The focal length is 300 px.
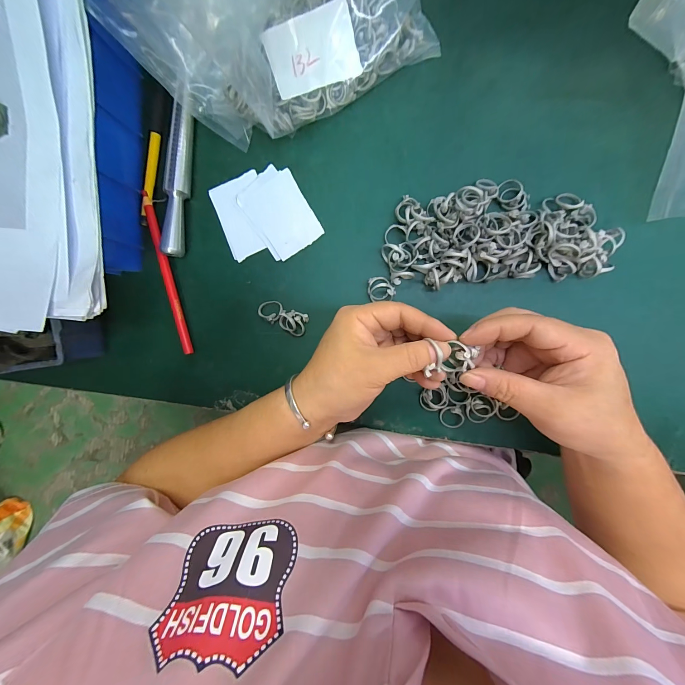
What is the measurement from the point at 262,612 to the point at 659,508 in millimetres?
253

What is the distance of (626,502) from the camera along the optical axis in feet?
0.67

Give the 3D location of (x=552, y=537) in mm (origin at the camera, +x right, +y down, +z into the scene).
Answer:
(131, 122, 187)

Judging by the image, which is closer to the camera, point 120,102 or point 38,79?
point 38,79

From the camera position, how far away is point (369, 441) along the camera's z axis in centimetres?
26.1

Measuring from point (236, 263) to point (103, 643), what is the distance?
276mm

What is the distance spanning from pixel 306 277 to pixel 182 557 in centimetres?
23.5

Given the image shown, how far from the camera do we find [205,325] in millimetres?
315

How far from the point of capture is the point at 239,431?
0.22m

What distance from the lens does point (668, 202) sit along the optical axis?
240mm

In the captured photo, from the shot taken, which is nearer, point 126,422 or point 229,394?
point 229,394

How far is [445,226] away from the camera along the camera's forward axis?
0.862ft

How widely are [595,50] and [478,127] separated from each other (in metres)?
0.11

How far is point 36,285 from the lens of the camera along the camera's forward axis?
0.710ft

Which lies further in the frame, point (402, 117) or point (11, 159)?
point (402, 117)

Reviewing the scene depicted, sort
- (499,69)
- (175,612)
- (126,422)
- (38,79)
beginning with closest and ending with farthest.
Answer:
1. (175,612)
2. (38,79)
3. (499,69)
4. (126,422)

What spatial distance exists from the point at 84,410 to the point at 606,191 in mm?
1758

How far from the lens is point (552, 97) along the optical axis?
0.880 ft

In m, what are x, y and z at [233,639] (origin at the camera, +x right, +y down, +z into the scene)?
(-0.046, 0.123, 0.123)

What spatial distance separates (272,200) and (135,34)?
0.537ft

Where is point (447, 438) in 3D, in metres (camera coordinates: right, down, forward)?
(0.106, 0.097, 0.300)

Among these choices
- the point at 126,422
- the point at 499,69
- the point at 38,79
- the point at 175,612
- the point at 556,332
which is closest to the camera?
the point at 175,612

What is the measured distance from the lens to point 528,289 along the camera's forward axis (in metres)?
0.28
